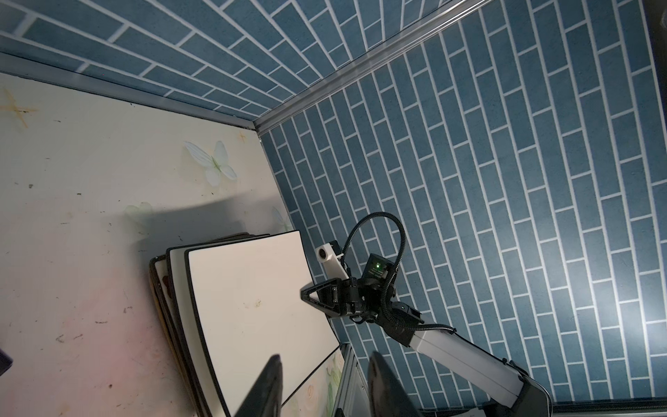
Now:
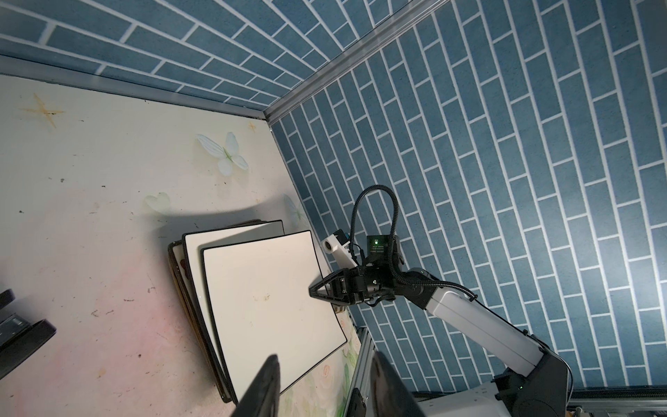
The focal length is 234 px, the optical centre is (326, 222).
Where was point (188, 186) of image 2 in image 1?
[173, 196]
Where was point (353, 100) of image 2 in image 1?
[344, 117]
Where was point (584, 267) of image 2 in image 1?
[554, 287]
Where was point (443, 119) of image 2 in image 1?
[429, 142]
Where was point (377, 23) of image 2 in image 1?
[370, 47]
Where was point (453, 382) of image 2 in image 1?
[433, 399]
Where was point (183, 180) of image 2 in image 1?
[168, 190]
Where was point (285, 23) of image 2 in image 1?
[283, 39]
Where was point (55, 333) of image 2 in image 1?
[11, 365]
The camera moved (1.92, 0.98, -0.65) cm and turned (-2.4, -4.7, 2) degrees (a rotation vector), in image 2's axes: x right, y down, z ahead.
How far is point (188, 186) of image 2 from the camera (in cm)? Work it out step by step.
Same point in image 1: (173, 196)
Lens distortion: small
With the camera's turn undone = (173, 196) rotated by (2.4, 4.7, -2) degrees = (197, 192)
Shift in x = 197 − 188 = 9 px, too small to triangulate
Depth by eye ≈ 37.5 cm
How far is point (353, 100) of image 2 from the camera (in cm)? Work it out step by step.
Same point in image 1: (344, 117)
Lens distortion: small, but non-square pixels can throw off triangulation
Depth by eye ≈ 63.7 cm
